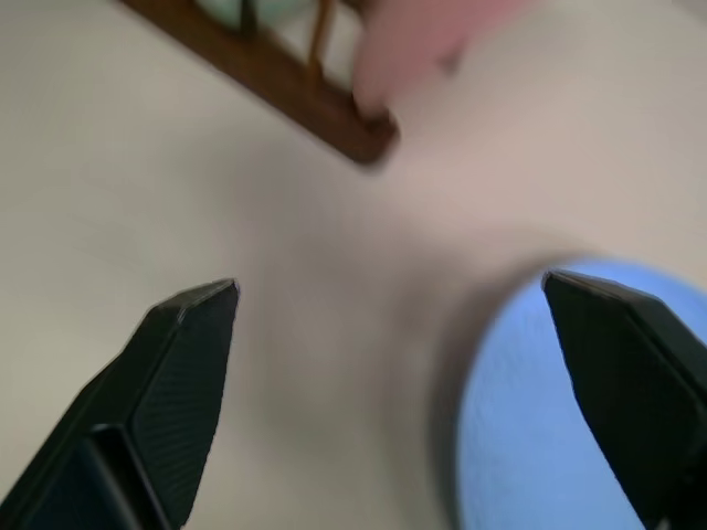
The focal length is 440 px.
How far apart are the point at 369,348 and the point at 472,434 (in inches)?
2.07

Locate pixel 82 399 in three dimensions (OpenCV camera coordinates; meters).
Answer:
(-0.037, 0.019, 0.060)

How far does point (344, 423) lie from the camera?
0.158 metres

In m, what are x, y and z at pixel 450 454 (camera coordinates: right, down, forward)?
(0.039, 0.073, 0.165)

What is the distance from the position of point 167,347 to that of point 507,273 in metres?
0.174

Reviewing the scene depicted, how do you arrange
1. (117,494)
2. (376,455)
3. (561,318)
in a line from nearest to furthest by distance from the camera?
(117,494) → (561,318) → (376,455)

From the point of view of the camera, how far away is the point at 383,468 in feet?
0.513

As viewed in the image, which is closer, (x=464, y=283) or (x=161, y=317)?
(x=161, y=317)

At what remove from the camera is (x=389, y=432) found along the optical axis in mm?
163

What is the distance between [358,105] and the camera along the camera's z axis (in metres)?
0.198

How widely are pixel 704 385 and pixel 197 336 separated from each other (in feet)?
0.251

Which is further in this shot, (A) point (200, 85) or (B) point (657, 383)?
(A) point (200, 85)

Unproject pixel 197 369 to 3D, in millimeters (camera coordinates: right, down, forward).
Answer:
(-26, 18, 75)

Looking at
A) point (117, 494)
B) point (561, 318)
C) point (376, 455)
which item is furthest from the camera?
point (376, 455)

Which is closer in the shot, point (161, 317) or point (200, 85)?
point (161, 317)

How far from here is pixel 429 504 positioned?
0.156 m

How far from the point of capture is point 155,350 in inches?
2.59

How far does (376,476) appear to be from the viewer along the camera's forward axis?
15.4 cm

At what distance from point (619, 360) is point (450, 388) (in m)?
0.108

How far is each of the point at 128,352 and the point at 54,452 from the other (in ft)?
0.052

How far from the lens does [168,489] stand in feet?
0.212

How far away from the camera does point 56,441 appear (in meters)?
0.055

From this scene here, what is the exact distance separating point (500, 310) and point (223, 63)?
17.2 cm
